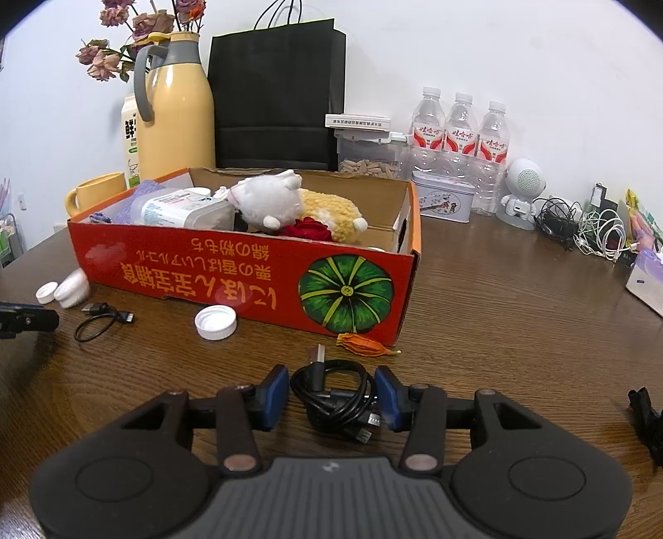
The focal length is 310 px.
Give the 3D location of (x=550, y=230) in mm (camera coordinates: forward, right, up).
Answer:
(474, 420, 132)

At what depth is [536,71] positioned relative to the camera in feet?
1.222

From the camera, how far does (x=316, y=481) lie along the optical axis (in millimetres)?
50

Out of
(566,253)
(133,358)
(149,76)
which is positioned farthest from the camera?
(566,253)

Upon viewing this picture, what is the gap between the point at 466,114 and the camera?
454 mm

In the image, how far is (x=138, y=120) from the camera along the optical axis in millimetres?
358

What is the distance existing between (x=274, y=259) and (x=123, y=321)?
0.140 meters

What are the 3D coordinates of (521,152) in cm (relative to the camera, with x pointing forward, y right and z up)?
(47.8, 37.6, 29.1)

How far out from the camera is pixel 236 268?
0.642 feet

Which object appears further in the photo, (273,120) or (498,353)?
(273,120)

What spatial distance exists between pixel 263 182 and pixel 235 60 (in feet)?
1.316

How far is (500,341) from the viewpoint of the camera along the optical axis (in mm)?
218

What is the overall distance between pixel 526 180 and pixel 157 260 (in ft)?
1.883

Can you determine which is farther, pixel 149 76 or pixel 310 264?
pixel 149 76

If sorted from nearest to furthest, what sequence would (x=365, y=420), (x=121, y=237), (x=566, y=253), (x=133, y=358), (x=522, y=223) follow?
(x=365, y=420) < (x=133, y=358) < (x=121, y=237) < (x=566, y=253) < (x=522, y=223)

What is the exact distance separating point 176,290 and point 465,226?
0.420m

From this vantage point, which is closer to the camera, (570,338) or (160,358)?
(160,358)

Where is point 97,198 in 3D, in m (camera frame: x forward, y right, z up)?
(0.366, -0.374, 0.161)

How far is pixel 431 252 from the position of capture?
0.346 metres

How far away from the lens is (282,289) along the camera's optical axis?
19.7cm

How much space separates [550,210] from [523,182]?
0.087 meters

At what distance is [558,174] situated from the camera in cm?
47.3

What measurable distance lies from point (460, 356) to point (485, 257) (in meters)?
0.208
